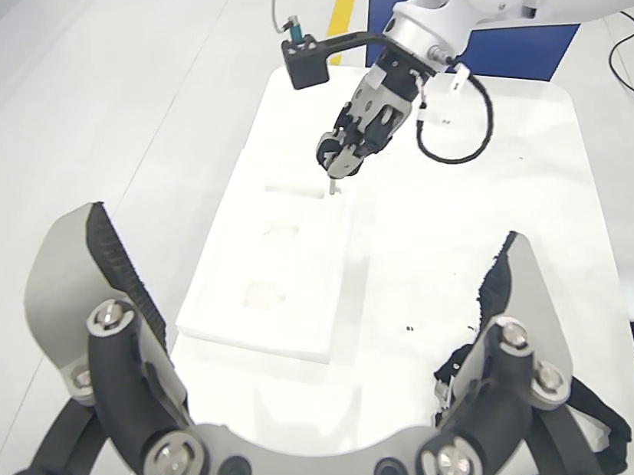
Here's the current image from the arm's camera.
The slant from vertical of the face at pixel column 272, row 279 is 88°.
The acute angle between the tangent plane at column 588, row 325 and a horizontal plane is 0°.
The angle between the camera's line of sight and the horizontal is 61°.
